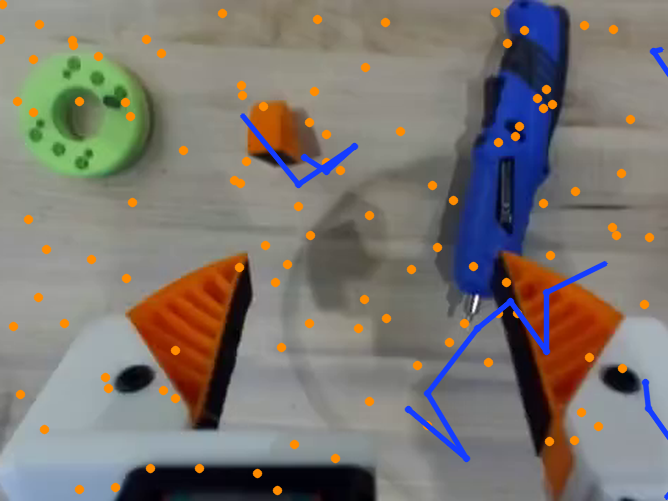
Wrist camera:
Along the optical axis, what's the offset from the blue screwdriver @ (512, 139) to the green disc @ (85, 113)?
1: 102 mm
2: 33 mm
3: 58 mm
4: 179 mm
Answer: 3
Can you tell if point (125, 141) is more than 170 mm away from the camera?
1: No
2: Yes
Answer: 2
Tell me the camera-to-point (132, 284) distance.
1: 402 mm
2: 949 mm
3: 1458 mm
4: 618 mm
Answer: 1
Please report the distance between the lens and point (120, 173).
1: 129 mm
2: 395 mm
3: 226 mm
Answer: 2
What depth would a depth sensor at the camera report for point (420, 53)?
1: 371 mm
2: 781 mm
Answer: 1
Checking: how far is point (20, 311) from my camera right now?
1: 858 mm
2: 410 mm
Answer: 2
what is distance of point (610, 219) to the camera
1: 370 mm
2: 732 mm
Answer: 1
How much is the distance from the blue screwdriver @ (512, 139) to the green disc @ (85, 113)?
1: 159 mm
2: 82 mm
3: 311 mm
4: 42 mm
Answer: 3
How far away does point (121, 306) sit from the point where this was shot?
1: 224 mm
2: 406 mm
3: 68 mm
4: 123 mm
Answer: 2
